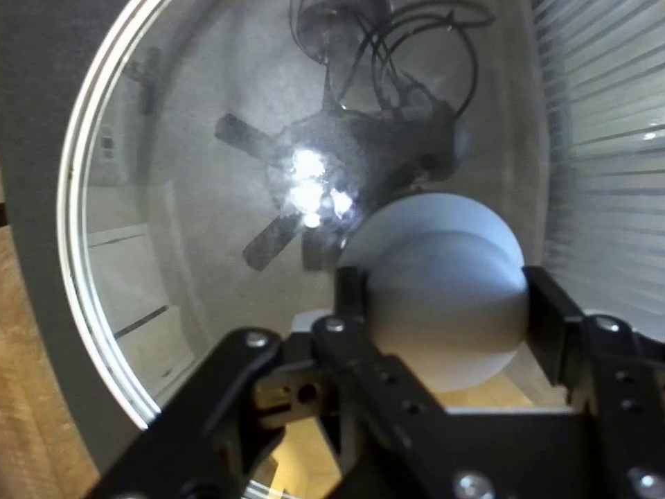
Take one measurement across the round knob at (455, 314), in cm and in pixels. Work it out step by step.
True span ≈ 6.2 cm
Edge pixels: (405, 198), (484, 380)
Span in pixels = √((484 − 405)² + (380 − 198)²) = 198 px
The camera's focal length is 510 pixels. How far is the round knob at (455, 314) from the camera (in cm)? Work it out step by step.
Depth = focal length × true span / span in pixels = 510 × 6.2 / 198 = 16.0 cm
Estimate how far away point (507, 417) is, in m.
0.096
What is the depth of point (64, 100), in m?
0.229
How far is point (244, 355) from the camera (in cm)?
11.0
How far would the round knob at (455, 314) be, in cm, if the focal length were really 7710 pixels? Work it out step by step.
Depth = focal length × true span / span in pixels = 7710 × 6.2 / 198 = 241.4 cm
